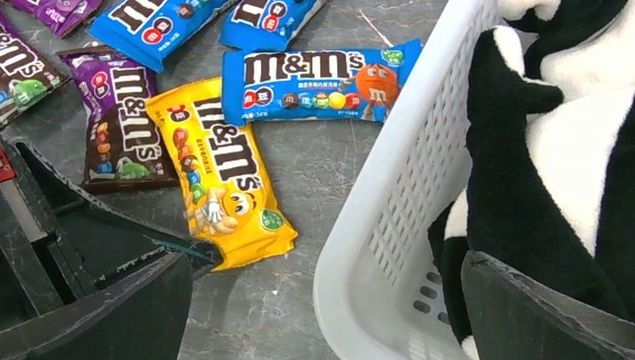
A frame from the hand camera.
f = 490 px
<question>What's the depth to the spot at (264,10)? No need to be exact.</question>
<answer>13 in</answer>
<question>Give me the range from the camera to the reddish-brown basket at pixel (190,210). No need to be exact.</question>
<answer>Can't see any reddish-brown basket</answer>
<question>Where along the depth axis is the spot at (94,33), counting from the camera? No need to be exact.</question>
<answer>14 in</answer>
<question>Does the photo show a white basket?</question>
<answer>Yes</answer>
